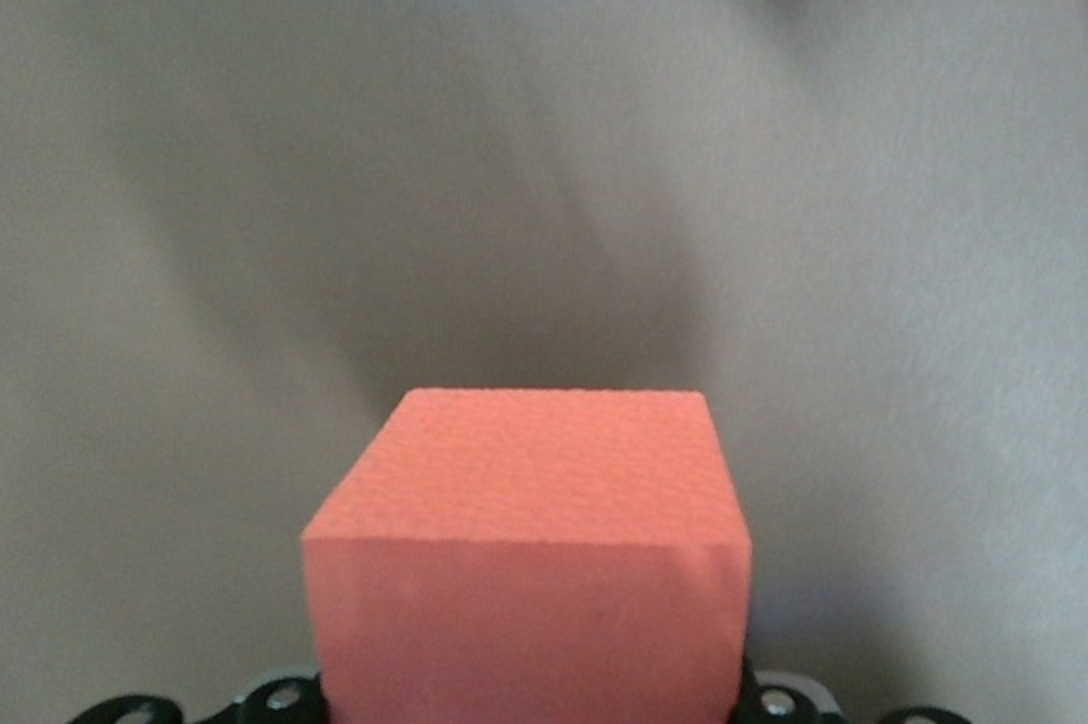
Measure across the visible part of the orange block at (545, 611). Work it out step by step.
True size: about 5.7 cm
Opposite edges: (311, 611), (747, 611)
Size in the image = 747 - 311 = 436 px
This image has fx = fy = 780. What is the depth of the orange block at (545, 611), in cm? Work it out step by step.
Distance from the camera = focal length * true size / size in the image = 780 * 5.7 / 436 = 10.2 cm
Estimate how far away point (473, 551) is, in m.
0.10
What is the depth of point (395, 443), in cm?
12.7
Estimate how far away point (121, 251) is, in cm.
22.6
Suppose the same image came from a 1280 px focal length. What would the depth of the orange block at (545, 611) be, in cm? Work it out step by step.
Distance from the camera = focal length * true size / size in the image = 1280 * 5.7 / 436 = 16.7 cm
